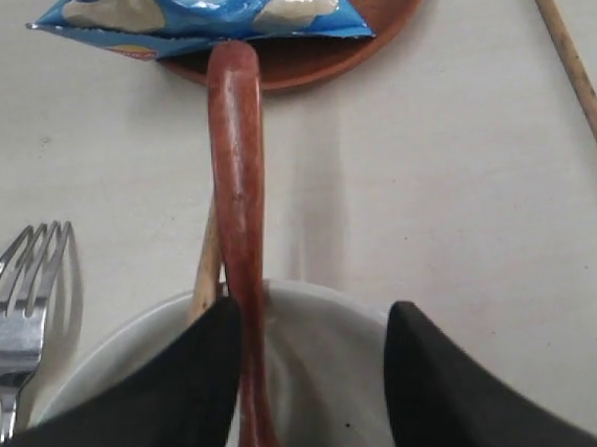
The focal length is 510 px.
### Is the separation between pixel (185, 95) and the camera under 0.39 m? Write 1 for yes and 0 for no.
1

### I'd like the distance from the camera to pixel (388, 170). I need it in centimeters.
around 21.4 cm

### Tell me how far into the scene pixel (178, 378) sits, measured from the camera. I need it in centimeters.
around 8.1 cm

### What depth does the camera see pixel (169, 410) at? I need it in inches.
around 2.8 in

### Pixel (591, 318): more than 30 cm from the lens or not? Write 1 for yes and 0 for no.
0

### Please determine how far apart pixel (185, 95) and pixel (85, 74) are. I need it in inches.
around 2.0 in

